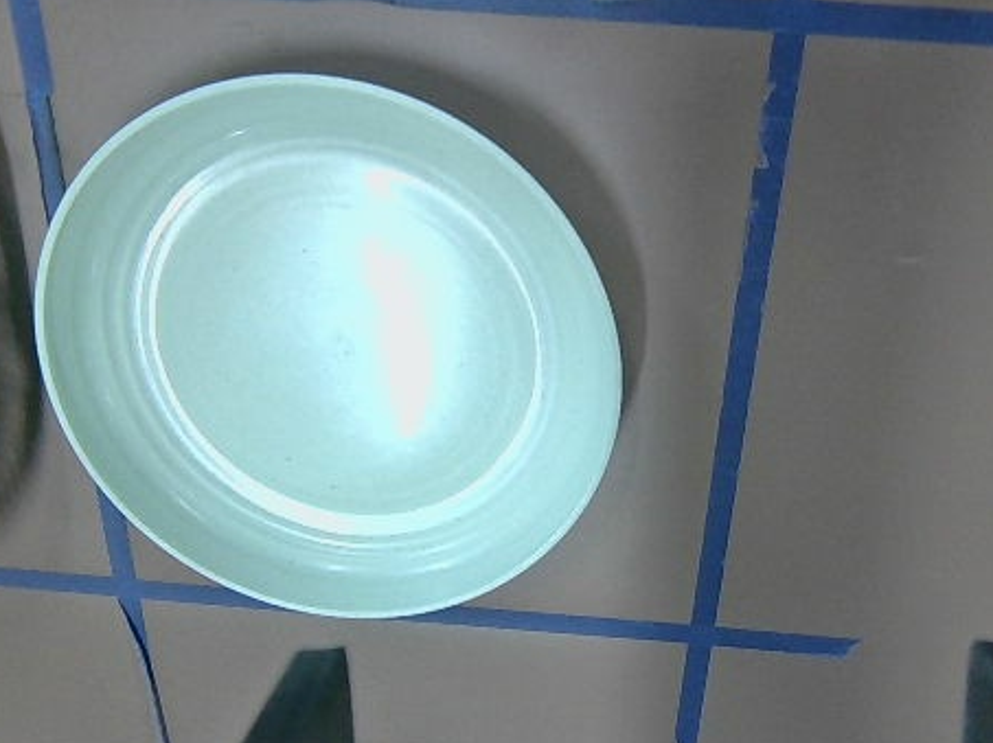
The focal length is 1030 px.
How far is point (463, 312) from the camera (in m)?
0.348
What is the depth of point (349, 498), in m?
0.383
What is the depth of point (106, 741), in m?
0.460
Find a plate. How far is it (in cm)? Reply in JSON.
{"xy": [329, 343], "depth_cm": 35.6}
